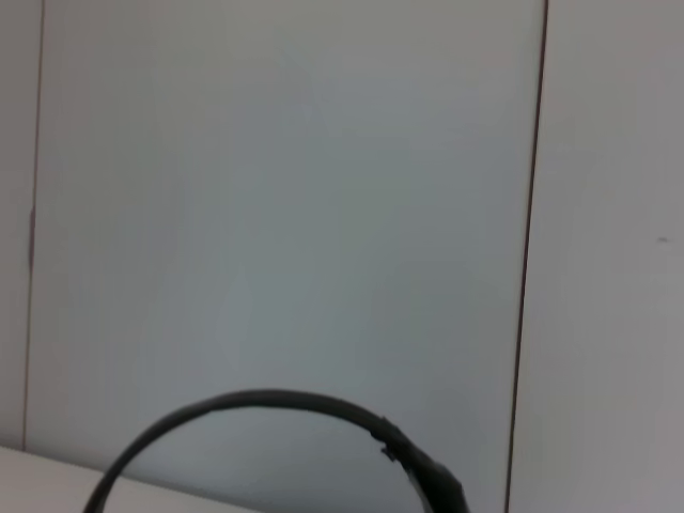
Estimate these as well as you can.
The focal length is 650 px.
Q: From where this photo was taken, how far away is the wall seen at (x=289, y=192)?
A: The wall seen at (x=289, y=192) sits about 46.1 centimeters away.
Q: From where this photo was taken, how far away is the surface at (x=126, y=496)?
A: The surface at (x=126, y=496) sits about 47.8 centimeters away.
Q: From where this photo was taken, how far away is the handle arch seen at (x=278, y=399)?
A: The handle arch seen at (x=278, y=399) sits about 46.9 centimeters away.
